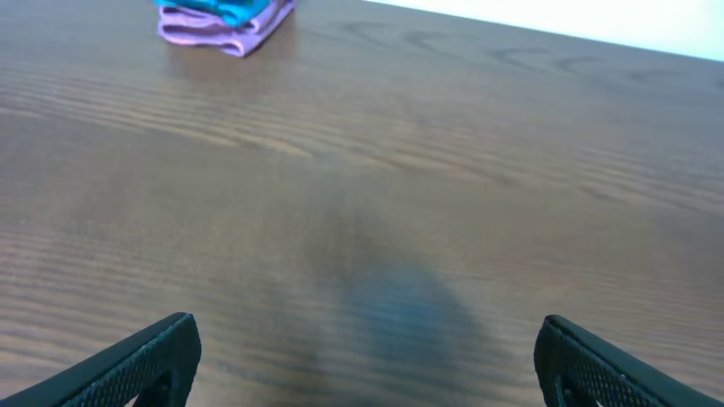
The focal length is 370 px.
- would 30 inches of forward travel leave the gripper short of the purple cloth at column 189, row 27
- nope
- From the wrist cam's point of view, where is the purple cloth at column 189, row 27 relative to the gripper's aim, horizontally and vertically?
- 7.4 inches left and 2.8 inches up
